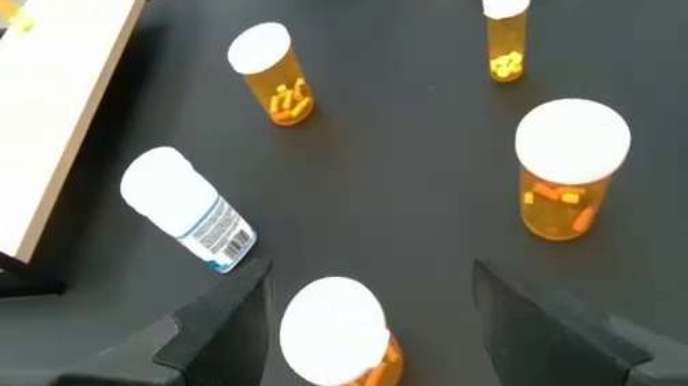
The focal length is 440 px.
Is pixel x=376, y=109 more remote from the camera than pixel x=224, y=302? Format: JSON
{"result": true}
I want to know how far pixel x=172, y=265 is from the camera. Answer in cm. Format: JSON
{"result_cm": 31.3}
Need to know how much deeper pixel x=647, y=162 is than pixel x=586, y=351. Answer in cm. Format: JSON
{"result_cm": 18.8}
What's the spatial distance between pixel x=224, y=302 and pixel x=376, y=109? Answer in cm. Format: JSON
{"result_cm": 27.5}
